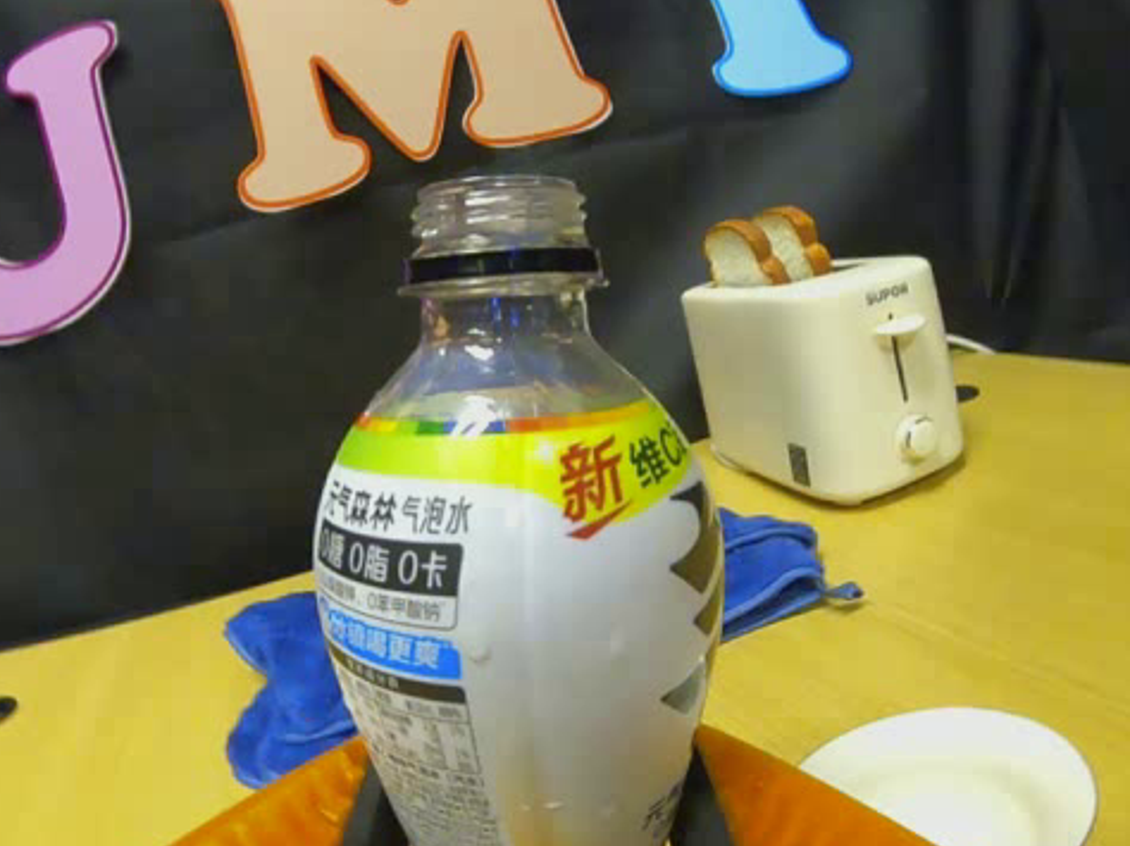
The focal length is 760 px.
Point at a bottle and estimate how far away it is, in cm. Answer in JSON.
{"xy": [518, 539], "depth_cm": 8.5}
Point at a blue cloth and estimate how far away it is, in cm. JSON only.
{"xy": [761, 551], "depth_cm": 37.8}
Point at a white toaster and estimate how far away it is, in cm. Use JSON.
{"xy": [826, 372], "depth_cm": 47.2}
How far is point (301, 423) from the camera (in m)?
0.653
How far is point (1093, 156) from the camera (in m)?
0.735
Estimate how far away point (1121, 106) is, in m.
0.652
